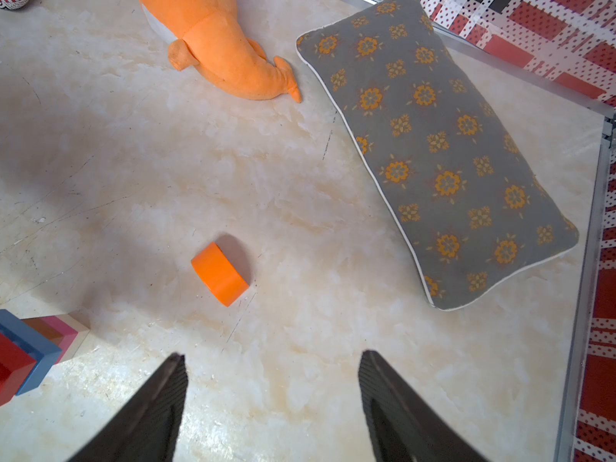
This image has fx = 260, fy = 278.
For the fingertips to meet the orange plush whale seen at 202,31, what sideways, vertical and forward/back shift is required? left by 0.081 meters / up by 0.143 meters / forward by 0.294 meters
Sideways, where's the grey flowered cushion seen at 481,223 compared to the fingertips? right by 0.218 meters
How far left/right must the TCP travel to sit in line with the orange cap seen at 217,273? left by 0.055 meters
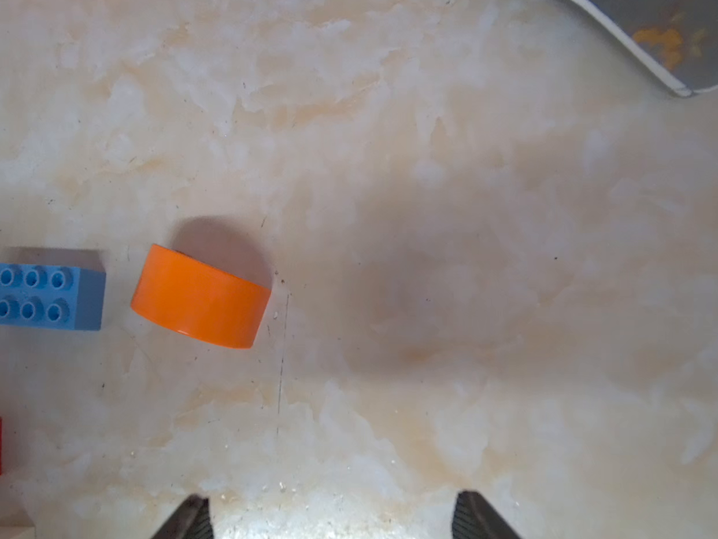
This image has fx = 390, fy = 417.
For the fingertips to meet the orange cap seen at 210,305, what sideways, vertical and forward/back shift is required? left by 0.056 meters / up by 0.007 meters / forward by 0.100 meters
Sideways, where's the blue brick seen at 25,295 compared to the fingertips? left by 0.168 meters
